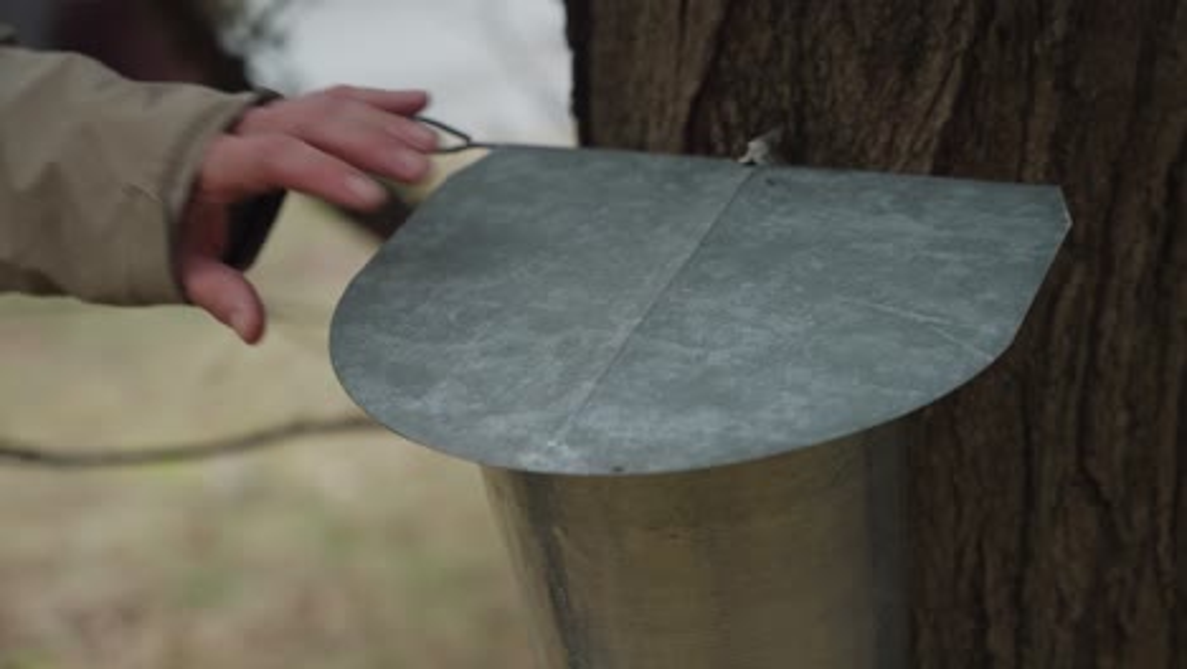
### Give an estimate of the overall length of the galvanized bucket lid.
It's about 0.290 m long.

### depth of the galvanized bucket lid
Its depth is about 0.878 m.

